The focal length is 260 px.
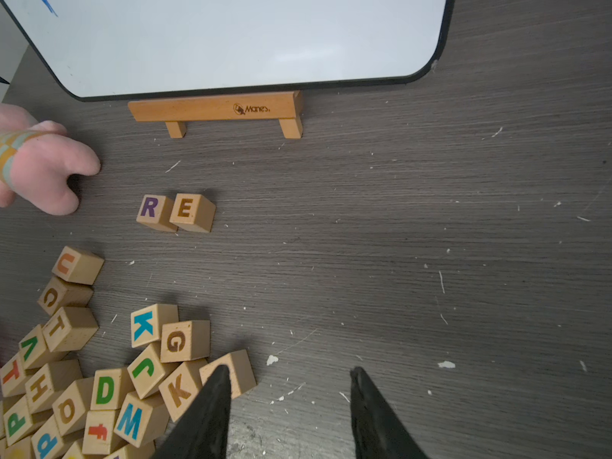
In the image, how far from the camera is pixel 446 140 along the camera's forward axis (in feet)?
0.787

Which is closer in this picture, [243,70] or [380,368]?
[380,368]

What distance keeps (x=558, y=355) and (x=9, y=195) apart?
58.8cm

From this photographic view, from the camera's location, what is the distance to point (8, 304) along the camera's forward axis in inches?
12.75

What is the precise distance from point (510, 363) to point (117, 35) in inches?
16.84

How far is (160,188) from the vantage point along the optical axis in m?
0.313

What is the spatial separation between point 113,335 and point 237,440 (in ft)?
0.555

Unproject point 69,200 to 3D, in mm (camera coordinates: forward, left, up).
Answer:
(322, 304, 35)

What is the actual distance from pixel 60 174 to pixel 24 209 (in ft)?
0.436

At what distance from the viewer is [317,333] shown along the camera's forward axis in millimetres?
219

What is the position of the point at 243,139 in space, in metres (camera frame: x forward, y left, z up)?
(0.303, 0.075, 0.099)

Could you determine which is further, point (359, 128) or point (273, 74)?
point (359, 128)

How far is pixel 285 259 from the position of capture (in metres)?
0.245

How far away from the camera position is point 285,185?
26.9cm

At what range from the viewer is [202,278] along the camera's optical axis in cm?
26.2

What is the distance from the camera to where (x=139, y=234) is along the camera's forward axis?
301 millimetres

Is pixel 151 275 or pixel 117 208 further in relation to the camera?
pixel 117 208
